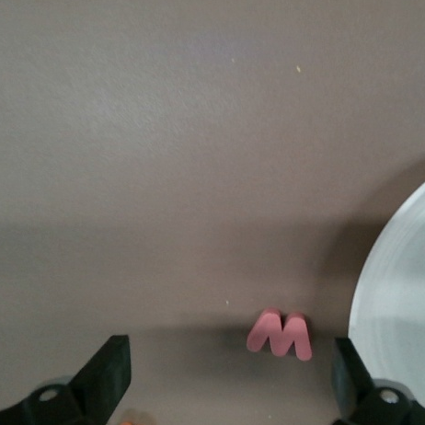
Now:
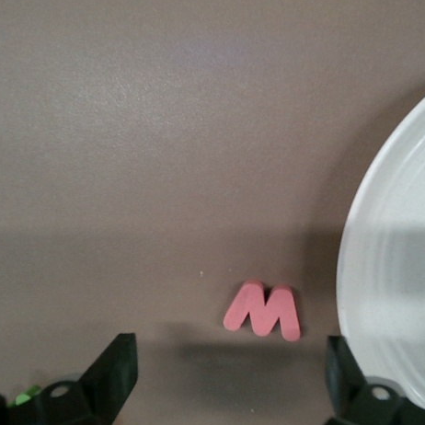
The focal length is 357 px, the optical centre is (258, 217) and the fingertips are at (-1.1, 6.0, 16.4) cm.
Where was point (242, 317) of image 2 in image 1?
[263, 341]
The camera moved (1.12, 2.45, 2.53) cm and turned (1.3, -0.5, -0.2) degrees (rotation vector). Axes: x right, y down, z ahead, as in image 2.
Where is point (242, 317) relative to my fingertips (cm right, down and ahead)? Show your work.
Same point in image 1: (263, 341)
Lens distortion: small
With the camera's turn undone = (263, 341) rotated by (-1.3, 0.5, 0.2) degrees = (266, 350)
Disparity in y = 350 - 317 = 33 px
Pixels from centre = 350 - 217 = 133 px
Depth = (focal length * move down - pixels from centre * move ahead) / disparity = (357 * 2.45 - 133 * 2.53) / 33 = (874.65 - 336.49) / 33 = 538.16 / 33 = 16.3 cm
Right of the camera = (x - centre x) * depth / focal length = (242 - 258) * 16.3 / 357 = -0.7 cm
Down from the camera = (y - centre y) * depth / focal length = (317 - 217) * 16.3 / 357 = 4.6 cm
From the fingertips = (right, down, depth) - fingertips = (-0.7, 4.6, 16.3) - (-1.1, 6.0, 16.4) = (0.4, -1.4, -0.1) cm
Between the fingers? maybe
